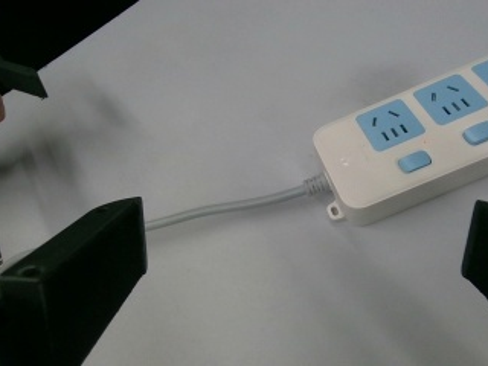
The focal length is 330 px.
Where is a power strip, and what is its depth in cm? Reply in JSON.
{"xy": [450, 127], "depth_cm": 20.2}
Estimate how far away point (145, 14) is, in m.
0.46
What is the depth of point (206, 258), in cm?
24.1
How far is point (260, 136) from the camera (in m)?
0.28
